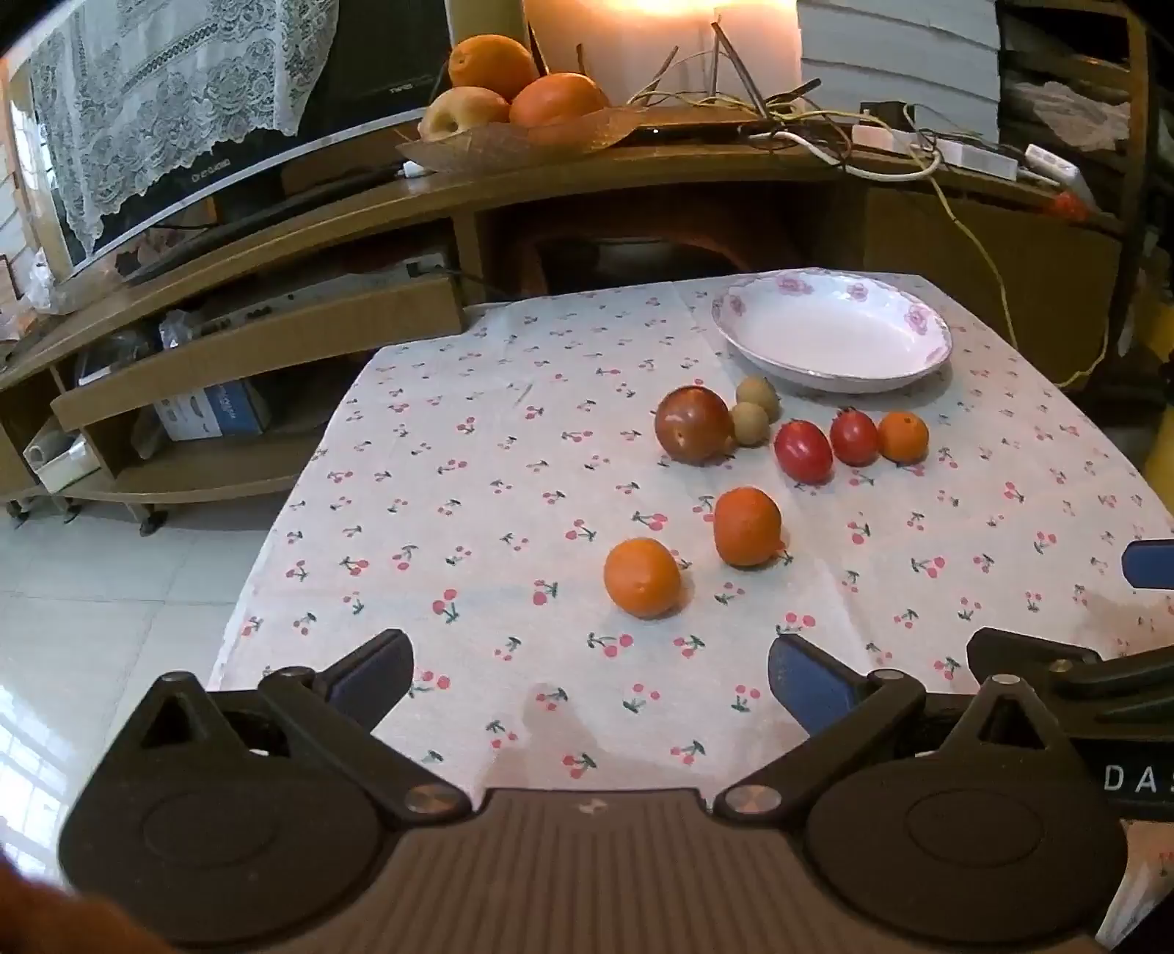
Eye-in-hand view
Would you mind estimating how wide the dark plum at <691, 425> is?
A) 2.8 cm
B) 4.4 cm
B
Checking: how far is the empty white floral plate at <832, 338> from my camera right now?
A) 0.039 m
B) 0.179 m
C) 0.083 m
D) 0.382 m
D
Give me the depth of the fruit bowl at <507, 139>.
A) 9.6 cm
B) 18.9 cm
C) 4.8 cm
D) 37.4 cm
D
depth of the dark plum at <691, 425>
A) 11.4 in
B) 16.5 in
A
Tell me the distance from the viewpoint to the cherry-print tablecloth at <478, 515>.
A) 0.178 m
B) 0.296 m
B
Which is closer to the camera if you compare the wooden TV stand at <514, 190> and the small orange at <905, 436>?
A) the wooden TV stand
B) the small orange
B
